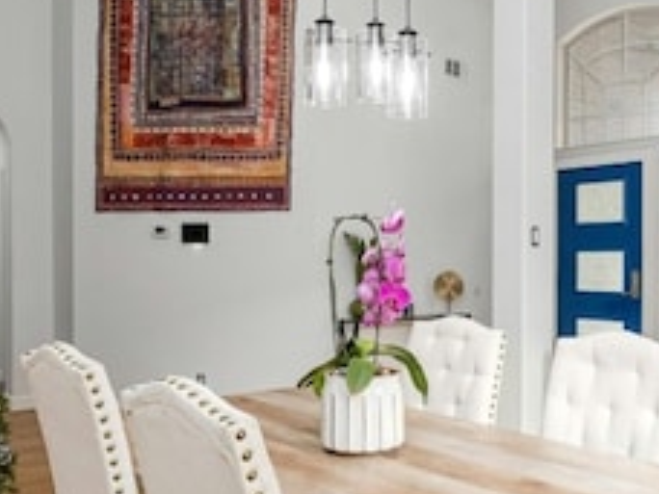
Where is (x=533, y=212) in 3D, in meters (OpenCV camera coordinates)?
(0.97, -0.16, 3.80)

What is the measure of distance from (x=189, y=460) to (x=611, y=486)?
859 mm

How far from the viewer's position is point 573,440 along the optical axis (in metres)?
2.13

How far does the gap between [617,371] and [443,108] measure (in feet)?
17.0

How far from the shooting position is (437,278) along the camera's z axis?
6.90 m

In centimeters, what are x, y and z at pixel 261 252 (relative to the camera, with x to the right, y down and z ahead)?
(-46, 6, 612)

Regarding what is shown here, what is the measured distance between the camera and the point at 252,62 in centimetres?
601

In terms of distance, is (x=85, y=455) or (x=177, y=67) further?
(x=177, y=67)

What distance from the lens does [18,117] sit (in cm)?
604

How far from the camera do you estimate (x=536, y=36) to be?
12.6 feet

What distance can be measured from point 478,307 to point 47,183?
11.7 feet

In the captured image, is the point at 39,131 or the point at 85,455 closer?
the point at 85,455

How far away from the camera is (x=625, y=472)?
1635mm

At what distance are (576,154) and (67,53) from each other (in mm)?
3923

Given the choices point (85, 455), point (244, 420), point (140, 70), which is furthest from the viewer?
point (140, 70)

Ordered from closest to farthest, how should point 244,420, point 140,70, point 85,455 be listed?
point 244,420, point 85,455, point 140,70

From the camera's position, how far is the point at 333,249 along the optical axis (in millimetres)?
6406

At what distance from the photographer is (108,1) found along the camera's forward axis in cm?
581

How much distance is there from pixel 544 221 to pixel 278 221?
270cm

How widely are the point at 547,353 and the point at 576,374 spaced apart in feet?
5.87

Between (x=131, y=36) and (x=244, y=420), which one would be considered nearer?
(x=244, y=420)

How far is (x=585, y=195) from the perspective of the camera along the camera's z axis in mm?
6683

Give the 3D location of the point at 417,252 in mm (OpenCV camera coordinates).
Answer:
(764, 59, 6811)
